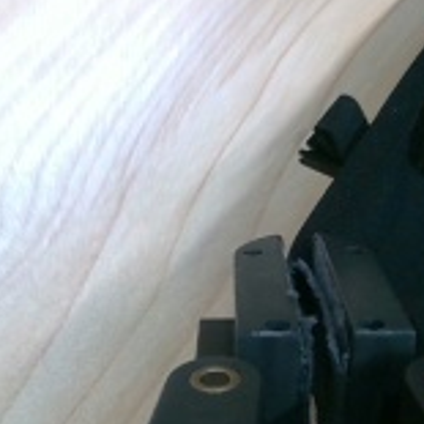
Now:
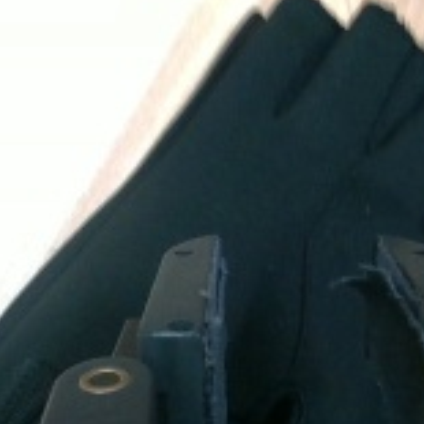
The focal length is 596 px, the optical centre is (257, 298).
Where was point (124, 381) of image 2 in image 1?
on the gripper
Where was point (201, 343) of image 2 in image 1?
on the gripper
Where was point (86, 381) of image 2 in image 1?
on the gripper
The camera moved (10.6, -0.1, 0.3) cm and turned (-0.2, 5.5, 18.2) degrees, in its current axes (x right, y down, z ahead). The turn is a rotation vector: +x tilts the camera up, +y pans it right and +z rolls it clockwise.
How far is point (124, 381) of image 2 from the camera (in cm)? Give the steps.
Match in image 1: it moves with the camera, so can't triangulate
Estimated depth ~ 7.5 cm
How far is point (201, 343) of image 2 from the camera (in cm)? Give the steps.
Match in image 1: it moves with the camera, so can't triangulate
Estimated depth ~ 8.0 cm
